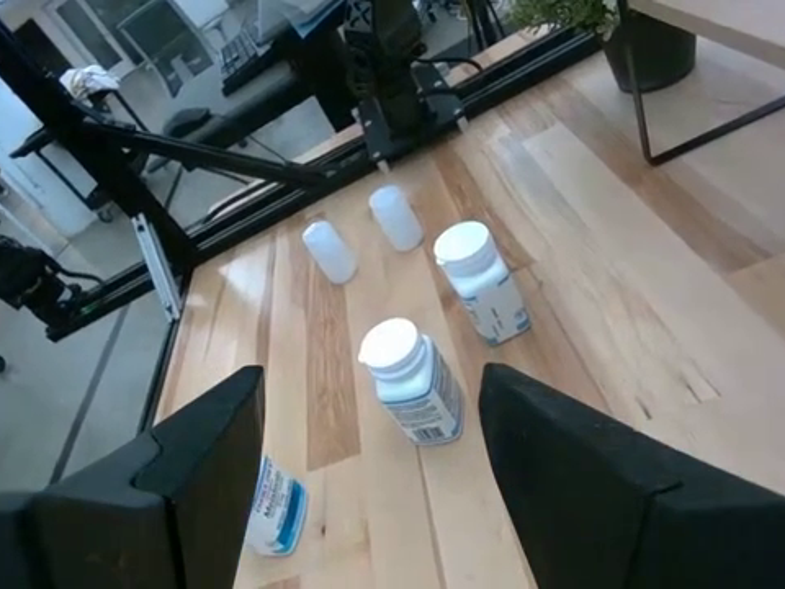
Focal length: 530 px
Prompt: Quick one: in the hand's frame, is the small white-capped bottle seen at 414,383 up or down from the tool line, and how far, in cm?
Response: down by 10.9 centimeters

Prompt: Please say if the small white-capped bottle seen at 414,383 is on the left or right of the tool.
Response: right

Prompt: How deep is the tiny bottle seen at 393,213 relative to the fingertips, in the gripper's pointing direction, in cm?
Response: approx. 40.8 centimeters

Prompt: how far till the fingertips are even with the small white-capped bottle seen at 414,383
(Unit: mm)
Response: approx. 195 millimeters

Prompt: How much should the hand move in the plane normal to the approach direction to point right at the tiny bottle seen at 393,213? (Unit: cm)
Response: right by 5.5 centimeters; down by 4.5 centimeters

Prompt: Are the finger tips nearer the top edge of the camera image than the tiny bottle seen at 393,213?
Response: no

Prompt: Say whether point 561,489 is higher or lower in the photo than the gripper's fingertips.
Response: lower

